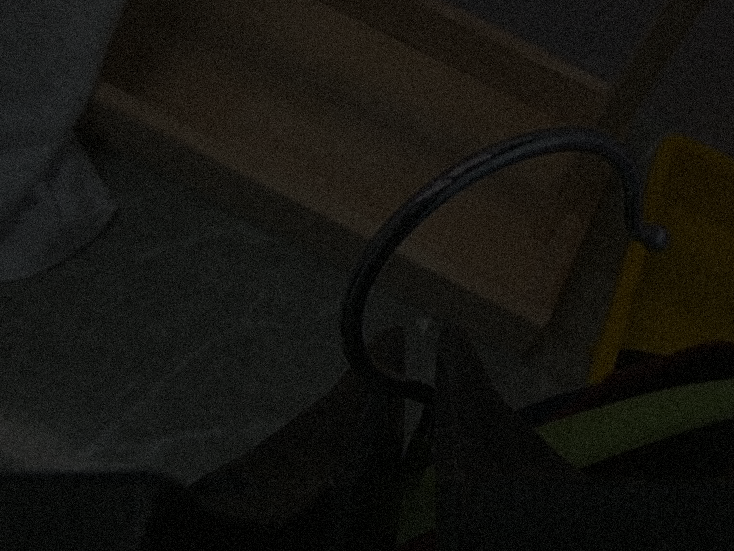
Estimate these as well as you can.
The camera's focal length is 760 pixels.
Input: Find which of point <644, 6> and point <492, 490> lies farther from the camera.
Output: Point <644, 6>, I'd say.
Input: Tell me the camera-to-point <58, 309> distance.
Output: I'd estimate 0.495 m.
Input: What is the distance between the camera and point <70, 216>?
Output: The camera is 0.510 m from point <70, 216>.
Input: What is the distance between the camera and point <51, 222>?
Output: Around 0.507 m.
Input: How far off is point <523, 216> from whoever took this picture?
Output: About 0.572 m.
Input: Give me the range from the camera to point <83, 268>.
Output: Looks like 0.510 m.
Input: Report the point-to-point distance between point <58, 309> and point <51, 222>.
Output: That's roughly 0.058 m.
